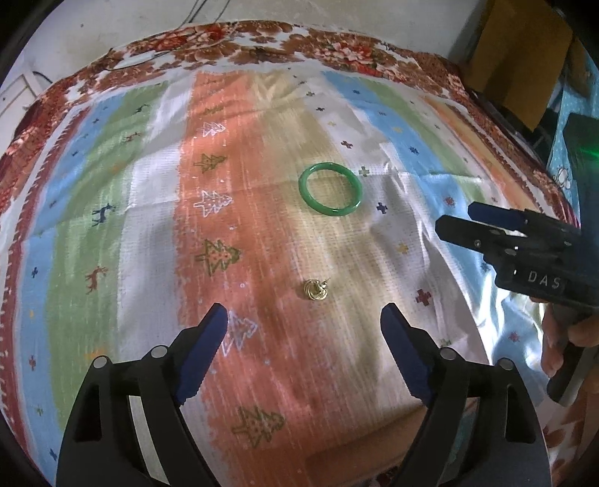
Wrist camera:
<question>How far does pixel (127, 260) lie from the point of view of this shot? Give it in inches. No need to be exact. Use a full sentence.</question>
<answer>The distance between the lens and pixel (127, 260) is 7in.</answer>
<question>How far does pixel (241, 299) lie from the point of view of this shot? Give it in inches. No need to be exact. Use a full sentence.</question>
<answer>The distance between the lens and pixel (241, 299) is 7in.</answer>
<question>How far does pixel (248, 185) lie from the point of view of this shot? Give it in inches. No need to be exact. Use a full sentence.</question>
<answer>The distance between the lens and pixel (248, 185) is 10in.</answer>
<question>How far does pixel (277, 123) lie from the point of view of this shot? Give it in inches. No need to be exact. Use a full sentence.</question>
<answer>The distance between the lens and pixel (277, 123) is 12in.</answer>
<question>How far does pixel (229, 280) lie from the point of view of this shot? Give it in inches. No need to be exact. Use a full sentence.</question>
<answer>The distance between the lens and pixel (229, 280) is 8in.</answer>
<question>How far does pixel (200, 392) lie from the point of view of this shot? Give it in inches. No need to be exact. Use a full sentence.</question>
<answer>The distance between the lens and pixel (200, 392) is 6in.</answer>
